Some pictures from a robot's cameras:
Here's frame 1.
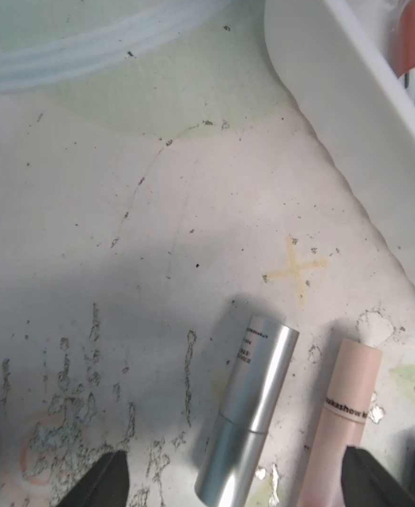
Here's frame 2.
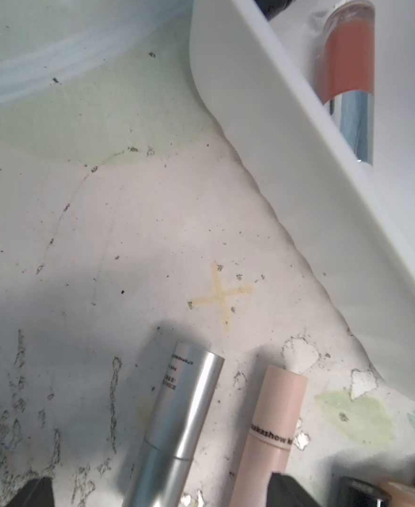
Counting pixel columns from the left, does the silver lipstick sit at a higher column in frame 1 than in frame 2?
yes

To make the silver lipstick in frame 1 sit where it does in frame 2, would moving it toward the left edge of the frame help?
yes

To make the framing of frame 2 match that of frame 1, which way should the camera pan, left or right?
left

